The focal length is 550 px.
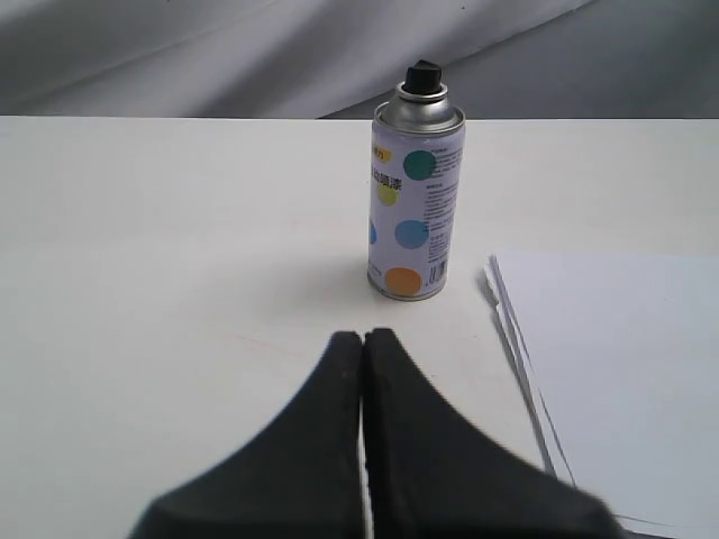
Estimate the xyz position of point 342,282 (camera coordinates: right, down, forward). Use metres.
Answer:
(-0.012, 0.028, 0.414)

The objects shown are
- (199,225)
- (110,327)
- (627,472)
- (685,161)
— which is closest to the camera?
(627,472)

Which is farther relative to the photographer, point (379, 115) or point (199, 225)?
point (199, 225)

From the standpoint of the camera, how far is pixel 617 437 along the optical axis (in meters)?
0.303

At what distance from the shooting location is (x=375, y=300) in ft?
1.302

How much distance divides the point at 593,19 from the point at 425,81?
0.697 metres

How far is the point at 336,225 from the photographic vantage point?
1.570 ft

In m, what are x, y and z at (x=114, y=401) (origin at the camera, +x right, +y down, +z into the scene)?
(-0.141, 0.091, 0.323)

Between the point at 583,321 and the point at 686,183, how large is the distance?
0.266 meters

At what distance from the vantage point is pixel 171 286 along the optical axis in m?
0.408

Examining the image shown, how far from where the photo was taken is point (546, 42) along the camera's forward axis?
35.04 inches

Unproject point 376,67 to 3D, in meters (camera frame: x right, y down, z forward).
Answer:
(0.031, -0.281, 0.881)

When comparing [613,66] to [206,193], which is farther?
[613,66]

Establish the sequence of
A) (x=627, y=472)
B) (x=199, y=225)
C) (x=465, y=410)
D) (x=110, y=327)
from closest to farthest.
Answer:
(x=627, y=472)
(x=465, y=410)
(x=110, y=327)
(x=199, y=225)

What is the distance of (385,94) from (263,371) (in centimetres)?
66.2

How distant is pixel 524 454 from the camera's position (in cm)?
29.6

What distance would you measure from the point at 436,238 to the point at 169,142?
1.224 feet

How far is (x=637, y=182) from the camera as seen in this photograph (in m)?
0.548

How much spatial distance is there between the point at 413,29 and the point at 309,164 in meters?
0.399

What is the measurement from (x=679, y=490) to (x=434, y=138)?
8.69 inches

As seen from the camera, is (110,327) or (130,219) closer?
(110,327)

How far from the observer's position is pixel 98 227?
1.544ft

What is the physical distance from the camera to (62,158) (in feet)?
1.881
